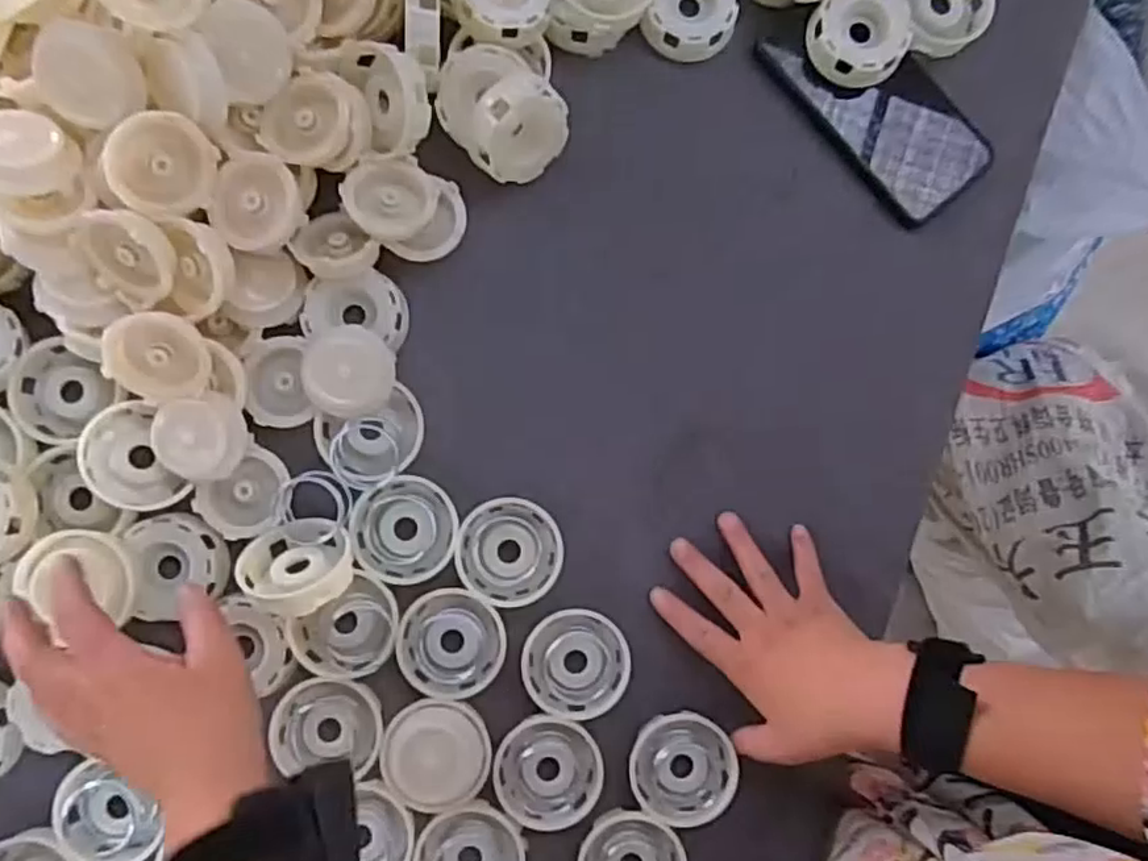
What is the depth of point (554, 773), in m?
0.461
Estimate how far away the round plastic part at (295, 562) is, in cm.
45.2
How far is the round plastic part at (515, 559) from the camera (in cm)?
47.3
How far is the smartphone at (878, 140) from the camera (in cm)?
49.5
